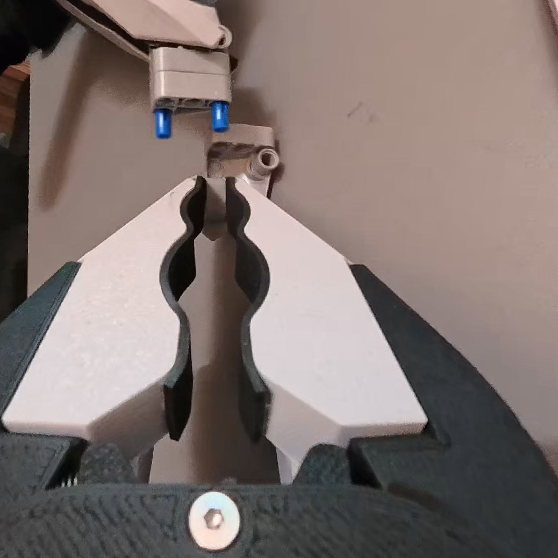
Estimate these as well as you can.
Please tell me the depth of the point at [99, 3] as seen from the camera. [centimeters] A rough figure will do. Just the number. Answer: 11
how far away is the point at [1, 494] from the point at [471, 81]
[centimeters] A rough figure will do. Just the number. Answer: 14
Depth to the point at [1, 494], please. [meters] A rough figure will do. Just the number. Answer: 0.05
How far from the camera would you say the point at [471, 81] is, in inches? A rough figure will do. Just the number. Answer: 5
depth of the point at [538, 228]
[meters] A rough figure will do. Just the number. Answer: 0.11
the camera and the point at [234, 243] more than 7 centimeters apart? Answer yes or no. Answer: Yes
